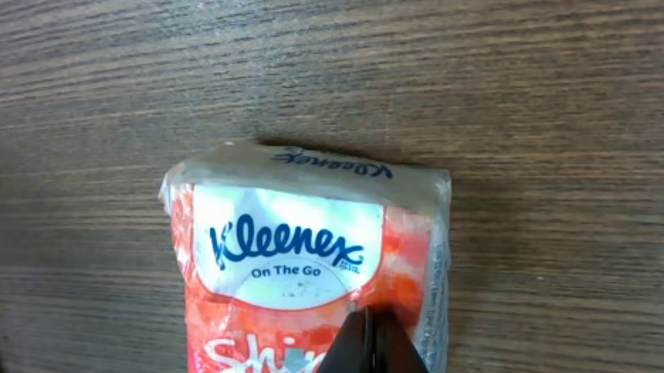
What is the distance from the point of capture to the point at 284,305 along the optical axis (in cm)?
9.5

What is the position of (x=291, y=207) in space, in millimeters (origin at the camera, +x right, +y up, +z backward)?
(-7, -4, -90)

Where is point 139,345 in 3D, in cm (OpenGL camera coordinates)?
(-6.3, -5.2, -16.0)

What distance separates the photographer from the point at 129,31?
115mm

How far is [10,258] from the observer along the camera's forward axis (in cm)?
16.9

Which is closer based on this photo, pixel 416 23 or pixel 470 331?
pixel 416 23

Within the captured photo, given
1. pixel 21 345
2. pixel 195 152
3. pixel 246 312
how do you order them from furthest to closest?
pixel 21 345
pixel 195 152
pixel 246 312

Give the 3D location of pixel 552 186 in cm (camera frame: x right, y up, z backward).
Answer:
(4.5, 0.0, -9.0)

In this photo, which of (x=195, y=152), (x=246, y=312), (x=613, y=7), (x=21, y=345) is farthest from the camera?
(x=21, y=345)

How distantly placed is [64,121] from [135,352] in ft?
0.261

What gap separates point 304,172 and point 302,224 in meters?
0.011

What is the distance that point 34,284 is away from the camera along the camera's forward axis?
6.69 inches

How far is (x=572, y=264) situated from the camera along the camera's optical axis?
0.309 feet

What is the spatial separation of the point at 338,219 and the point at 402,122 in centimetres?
2.6

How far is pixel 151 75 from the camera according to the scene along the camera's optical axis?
11.8 centimetres

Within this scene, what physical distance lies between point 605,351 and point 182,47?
4.71 inches

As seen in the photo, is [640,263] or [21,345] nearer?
[640,263]

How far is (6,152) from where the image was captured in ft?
0.490

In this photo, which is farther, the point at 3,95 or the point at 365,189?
the point at 3,95

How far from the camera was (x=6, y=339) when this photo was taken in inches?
7.49

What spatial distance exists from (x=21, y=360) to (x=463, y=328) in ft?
0.575

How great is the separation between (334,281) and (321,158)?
1.08 inches

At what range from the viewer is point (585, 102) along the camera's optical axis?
82 millimetres
